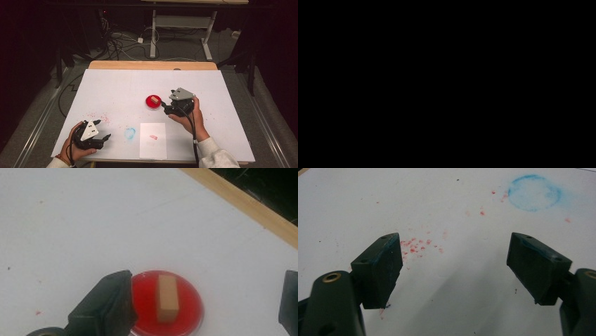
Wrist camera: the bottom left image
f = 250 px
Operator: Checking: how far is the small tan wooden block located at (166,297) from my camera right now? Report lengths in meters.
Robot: 0.205 meters or so.
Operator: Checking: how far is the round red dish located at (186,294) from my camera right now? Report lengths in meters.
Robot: 0.240 meters or so.
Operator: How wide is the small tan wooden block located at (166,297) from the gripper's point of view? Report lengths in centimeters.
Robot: I'd put it at 1.5 centimeters.
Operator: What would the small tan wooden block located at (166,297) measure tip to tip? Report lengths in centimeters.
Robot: around 3.9 centimeters
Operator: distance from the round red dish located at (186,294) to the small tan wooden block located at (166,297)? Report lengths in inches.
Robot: Estimated: 1.5 inches.
